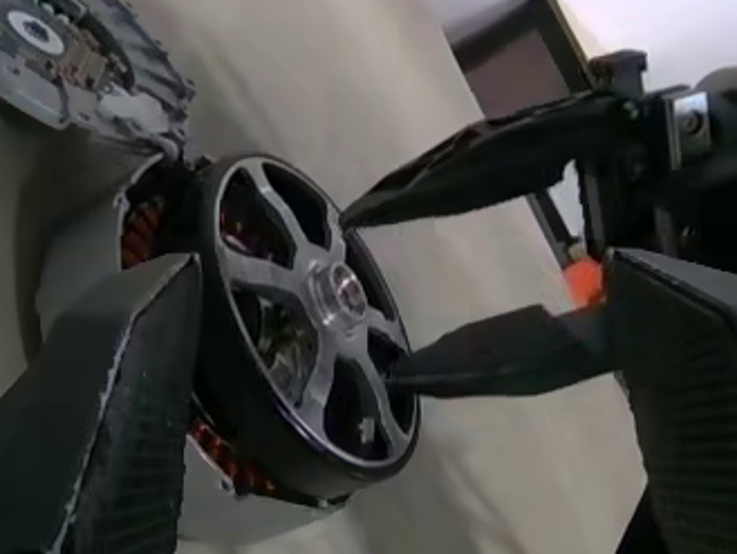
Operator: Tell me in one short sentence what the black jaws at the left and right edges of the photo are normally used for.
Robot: They are used for gripping and holding objects.
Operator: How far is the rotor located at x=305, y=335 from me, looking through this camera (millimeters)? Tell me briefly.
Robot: The rotor located at x=305, y=335 sits about 199 millimetres away.
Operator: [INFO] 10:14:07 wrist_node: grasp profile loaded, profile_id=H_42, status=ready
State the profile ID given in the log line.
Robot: H_42
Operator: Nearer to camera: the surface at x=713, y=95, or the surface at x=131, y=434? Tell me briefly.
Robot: Should be the surface at x=131, y=434.
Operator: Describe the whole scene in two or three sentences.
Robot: A round, spoked metal part with a black rim sits in a grey housing, with copper-coloured windings showing around it. A pair of dark pointed jaws reaches in from the right towards the spokes, while the camera's own black gripper fingers frame the view on both sides. The background is a pale surface, with a small orange object partly visible on the right.
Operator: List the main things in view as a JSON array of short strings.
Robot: ["round spoked metal part with a black rim", "copper-coloured windings", "grey housing", "black gripper fingers", "second pair of black pointed jaws", "pale surface", "orange object"]
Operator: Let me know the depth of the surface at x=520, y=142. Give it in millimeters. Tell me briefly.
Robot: The surface at x=520, y=142 sits about 211 millimetres away.
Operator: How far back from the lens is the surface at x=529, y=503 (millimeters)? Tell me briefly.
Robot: 369 millimetres, roughly.
